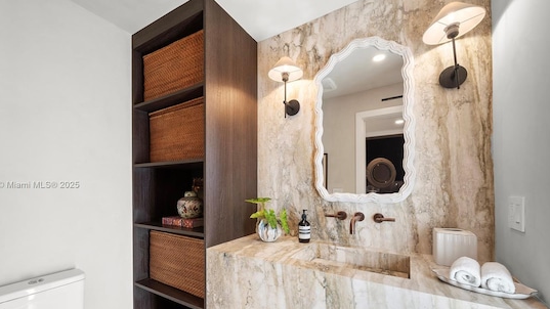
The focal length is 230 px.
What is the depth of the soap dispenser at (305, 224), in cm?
148.6
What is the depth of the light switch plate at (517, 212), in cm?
91.7
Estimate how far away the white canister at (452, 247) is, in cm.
109.3
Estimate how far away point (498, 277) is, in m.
0.812
